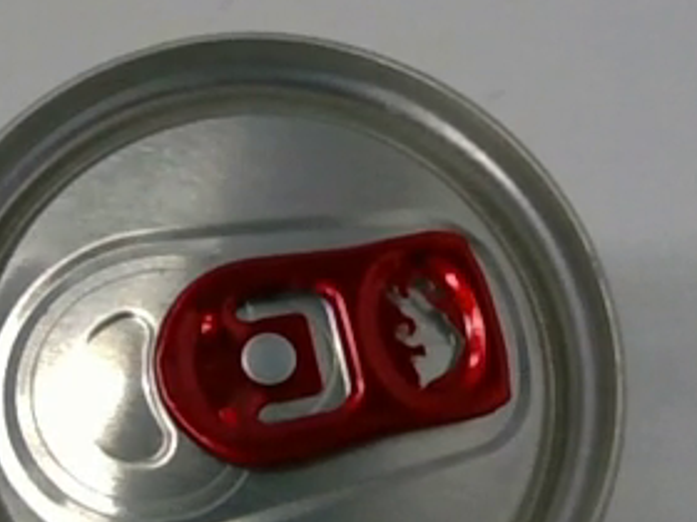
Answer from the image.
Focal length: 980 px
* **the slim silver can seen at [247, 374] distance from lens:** 7 centimetres
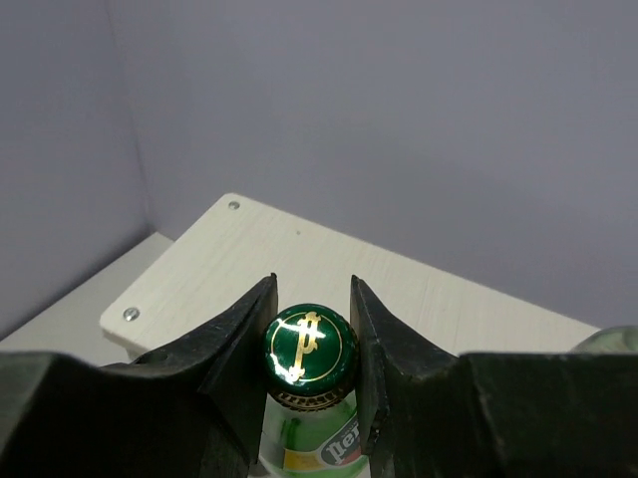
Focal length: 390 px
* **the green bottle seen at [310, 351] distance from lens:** 10 centimetres
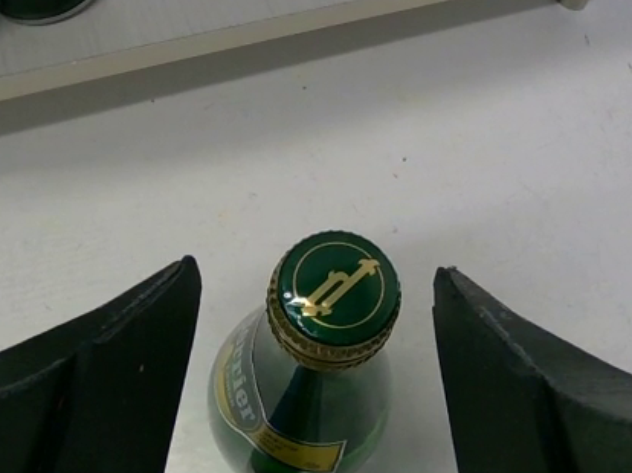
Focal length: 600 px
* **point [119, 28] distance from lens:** 30 centimetres
